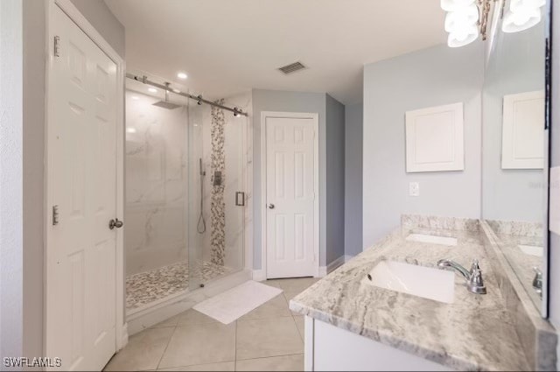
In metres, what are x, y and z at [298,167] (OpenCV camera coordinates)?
(0.22, -0.21, 2.72)

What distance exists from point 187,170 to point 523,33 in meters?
2.79

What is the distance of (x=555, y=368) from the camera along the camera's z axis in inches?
15.9

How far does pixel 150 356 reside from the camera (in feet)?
3.33

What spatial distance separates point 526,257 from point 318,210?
2.14 meters

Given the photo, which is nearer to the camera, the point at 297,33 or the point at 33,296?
the point at 33,296

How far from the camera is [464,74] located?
1.65 meters

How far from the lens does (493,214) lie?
1179mm

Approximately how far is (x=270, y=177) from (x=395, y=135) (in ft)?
4.37

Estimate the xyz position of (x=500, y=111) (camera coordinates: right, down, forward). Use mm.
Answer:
(973, -329, 1036)

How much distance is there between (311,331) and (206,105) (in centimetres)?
248

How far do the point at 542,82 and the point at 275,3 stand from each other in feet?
4.33

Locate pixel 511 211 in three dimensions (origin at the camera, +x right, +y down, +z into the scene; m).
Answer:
(0.85, 0.09, 0.86)

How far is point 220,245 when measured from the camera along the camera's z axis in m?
2.85

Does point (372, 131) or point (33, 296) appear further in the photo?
point (372, 131)

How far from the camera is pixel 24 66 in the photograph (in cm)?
74

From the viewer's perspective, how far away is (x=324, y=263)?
9.08ft

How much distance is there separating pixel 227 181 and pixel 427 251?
219cm

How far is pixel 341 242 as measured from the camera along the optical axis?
3.11 metres

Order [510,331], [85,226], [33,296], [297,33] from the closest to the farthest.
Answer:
[510,331] → [33,296] → [85,226] → [297,33]

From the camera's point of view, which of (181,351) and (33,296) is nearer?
(33,296)

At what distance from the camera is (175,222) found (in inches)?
116

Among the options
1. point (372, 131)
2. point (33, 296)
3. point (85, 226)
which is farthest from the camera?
point (372, 131)
